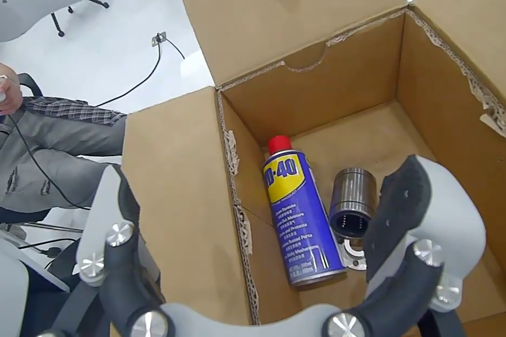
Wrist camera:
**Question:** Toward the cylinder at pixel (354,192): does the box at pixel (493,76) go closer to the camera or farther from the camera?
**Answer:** farther

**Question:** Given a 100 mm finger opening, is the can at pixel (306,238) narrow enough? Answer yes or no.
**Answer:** yes

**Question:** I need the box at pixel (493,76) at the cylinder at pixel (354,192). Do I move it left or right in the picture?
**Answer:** left

